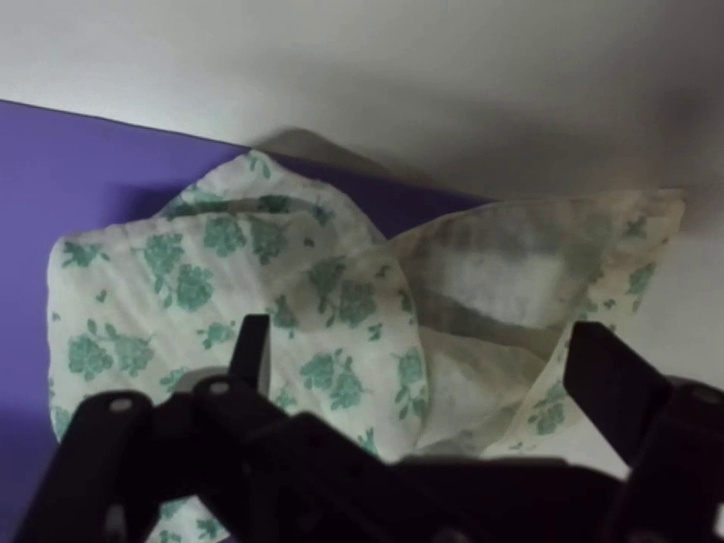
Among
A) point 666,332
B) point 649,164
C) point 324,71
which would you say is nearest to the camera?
point 324,71

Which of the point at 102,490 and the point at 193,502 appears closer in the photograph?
the point at 102,490

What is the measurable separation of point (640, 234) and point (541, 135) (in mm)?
48

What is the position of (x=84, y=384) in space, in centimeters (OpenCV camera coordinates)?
(-9.1, 3.7, 17.4)

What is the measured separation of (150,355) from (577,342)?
131 millimetres

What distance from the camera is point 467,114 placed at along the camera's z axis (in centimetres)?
20.1

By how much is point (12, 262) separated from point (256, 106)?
0.374 feet

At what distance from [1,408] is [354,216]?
178 mm

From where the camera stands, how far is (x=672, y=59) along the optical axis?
0.657 ft

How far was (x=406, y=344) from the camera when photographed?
18.6 centimetres

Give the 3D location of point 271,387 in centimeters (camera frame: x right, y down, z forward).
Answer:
(-3.2, 4.1, 19.2)

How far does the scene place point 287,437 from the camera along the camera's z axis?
0.299ft

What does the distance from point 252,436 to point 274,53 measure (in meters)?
0.140

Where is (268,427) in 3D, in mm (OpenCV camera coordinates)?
(-16, 27, 95)

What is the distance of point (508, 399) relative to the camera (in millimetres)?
202

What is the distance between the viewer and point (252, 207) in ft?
0.600

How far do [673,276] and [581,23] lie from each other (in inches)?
4.15

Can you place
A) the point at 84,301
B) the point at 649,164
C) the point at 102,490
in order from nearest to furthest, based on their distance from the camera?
the point at 102,490
the point at 84,301
the point at 649,164

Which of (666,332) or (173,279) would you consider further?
(666,332)

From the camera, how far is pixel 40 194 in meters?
0.198

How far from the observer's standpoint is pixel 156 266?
0.171m

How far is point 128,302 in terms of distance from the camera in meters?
0.171

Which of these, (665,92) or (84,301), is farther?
(665,92)
